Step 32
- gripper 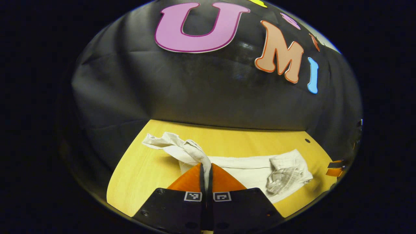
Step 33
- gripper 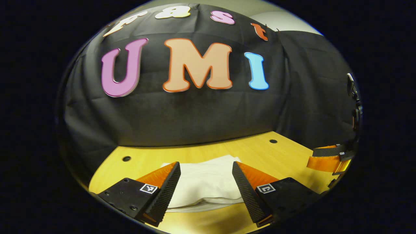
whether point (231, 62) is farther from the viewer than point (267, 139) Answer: No.
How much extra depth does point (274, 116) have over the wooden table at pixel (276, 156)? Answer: 272 millimetres.
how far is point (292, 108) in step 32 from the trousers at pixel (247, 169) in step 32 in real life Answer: 479 millimetres.
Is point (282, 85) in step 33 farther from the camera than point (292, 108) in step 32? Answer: Yes.
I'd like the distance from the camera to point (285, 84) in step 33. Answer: 632 millimetres.
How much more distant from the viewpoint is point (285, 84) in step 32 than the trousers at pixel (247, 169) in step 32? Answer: 100 millimetres.
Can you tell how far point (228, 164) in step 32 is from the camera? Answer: 279 millimetres.
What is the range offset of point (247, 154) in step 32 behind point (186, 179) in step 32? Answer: 250 millimetres.
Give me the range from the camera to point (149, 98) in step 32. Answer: 347 millimetres.
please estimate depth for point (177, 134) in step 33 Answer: 506 millimetres.
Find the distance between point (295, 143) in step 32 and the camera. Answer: 431 millimetres.
